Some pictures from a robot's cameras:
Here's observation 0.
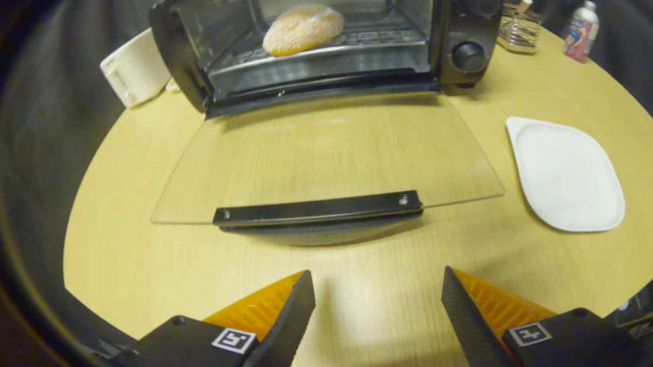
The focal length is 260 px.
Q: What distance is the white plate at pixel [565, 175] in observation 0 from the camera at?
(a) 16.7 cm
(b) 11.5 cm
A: a
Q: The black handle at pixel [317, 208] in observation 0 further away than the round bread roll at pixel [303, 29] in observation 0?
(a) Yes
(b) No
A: b
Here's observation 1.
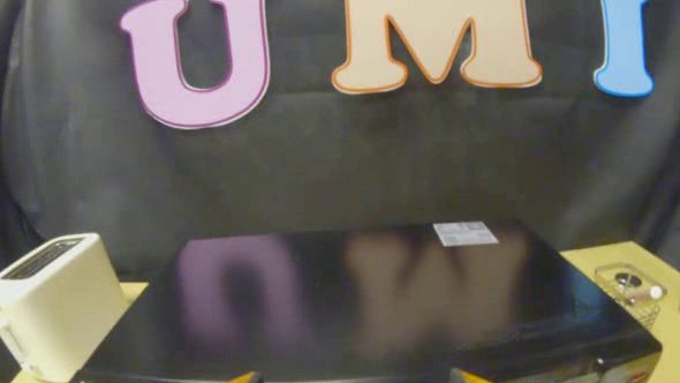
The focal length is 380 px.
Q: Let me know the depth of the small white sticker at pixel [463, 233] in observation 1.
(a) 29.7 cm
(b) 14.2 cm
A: a
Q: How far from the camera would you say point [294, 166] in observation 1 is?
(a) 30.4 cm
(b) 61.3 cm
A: b
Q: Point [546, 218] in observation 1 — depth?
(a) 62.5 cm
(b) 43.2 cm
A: a
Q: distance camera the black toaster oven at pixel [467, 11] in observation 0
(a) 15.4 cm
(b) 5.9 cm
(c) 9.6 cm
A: a
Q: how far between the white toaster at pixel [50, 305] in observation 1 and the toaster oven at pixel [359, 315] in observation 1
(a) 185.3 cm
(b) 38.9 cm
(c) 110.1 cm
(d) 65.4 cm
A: b
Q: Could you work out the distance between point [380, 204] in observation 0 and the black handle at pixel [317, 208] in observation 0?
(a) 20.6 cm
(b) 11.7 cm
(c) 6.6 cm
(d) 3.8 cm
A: d
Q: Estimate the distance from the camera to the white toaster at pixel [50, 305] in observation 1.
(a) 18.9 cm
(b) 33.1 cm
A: b
